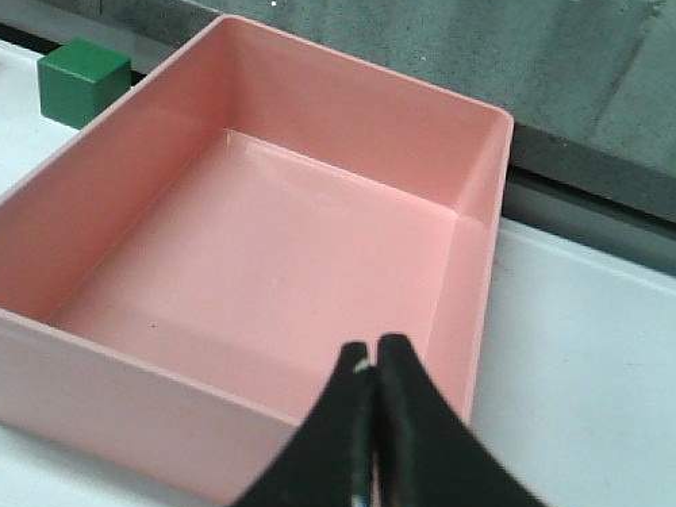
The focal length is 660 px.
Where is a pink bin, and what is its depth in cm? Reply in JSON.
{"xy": [285, 199], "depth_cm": 51.9}
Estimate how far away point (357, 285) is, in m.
0.47
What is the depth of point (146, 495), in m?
0.33
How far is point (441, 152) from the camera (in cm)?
53.6
